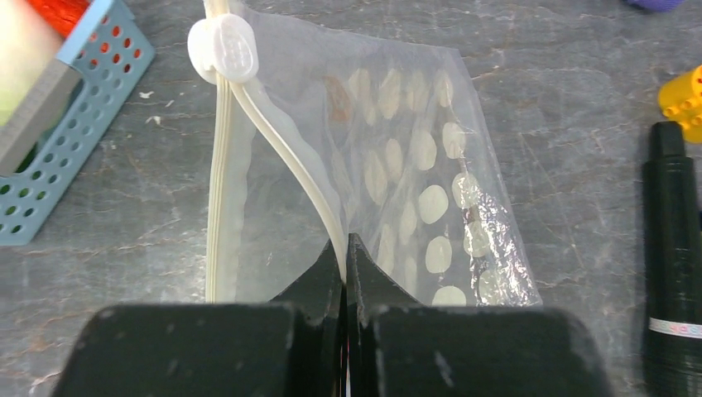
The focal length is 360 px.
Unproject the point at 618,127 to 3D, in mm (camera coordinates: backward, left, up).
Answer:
(-321, -244, 65)

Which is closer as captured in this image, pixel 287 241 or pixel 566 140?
pixel 287 241

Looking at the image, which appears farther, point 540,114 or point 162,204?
point 540,114

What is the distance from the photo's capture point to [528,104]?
1.050 feet

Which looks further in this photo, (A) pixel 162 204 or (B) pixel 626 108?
(B) pixel 626 108

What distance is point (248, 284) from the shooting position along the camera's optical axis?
0.273m

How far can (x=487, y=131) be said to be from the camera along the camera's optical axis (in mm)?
314

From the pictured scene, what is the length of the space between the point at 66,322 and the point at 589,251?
16.97 inches

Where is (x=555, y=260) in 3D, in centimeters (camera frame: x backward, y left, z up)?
(-30.1, -17.4, -5.1)

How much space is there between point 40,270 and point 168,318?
34.2cm

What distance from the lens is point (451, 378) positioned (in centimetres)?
3.0

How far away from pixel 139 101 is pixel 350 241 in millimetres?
268

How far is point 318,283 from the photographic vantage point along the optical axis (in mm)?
93

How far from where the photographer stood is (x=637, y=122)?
322 mm

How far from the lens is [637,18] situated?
0.337 meters

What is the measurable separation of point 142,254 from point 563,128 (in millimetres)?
376

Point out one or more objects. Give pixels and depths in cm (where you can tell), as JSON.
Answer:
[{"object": "clear dotted zip-top bag", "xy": [414, 165]}, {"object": "yellow toy", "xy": [683, 91], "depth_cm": 30.4}, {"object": "black marker", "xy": [675, 240], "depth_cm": 28.0}]

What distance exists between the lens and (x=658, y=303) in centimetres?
28.0
